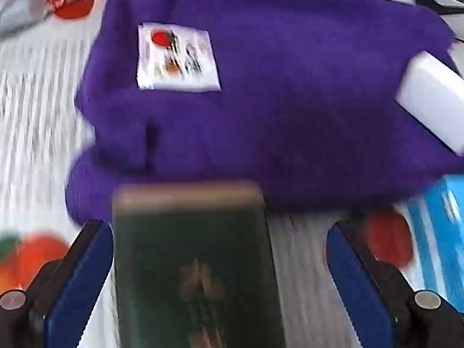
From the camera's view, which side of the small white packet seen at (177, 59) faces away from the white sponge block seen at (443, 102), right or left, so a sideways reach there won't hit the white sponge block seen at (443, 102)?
left
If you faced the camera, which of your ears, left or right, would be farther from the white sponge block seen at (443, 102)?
right
